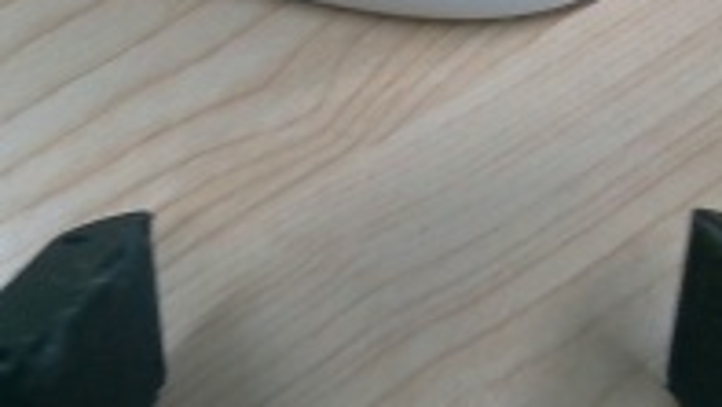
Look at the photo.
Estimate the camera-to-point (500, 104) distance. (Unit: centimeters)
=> 12.7 cm
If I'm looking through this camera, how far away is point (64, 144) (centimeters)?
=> 12.0 cm
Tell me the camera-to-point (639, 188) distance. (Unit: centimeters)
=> 12.0 cm
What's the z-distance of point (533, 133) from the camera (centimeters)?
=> 12.4 cm
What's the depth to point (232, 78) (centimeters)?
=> 12.7 cm
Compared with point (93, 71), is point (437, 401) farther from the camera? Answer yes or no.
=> no
